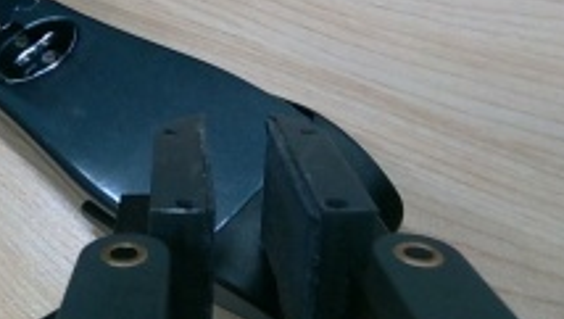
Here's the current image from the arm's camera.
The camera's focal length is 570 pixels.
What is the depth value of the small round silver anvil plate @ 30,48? Its depth is about 15.8cm.
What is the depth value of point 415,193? Its depth is about 14.2cm.
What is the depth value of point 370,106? Its depth is about 15.9cm.
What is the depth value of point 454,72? Its depth is about 16.3cm.
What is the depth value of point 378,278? Its depth is about 7.0cm.
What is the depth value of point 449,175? Its depth is about 14.4cm.
